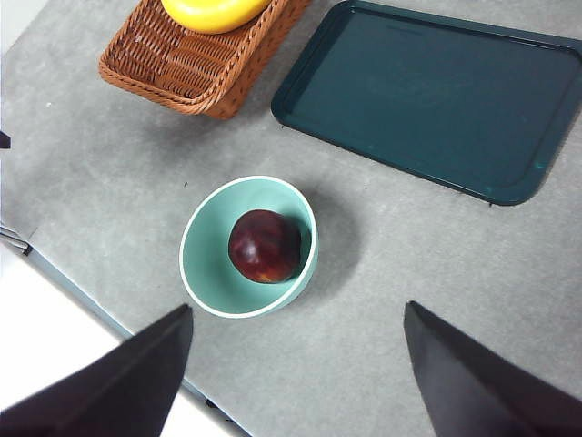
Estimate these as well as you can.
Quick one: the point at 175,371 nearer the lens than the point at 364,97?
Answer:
Yes.
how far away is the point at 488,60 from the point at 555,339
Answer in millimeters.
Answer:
244
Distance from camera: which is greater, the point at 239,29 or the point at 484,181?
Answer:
point at 239,29
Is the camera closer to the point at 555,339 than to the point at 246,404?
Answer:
Yes.
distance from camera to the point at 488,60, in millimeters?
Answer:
374
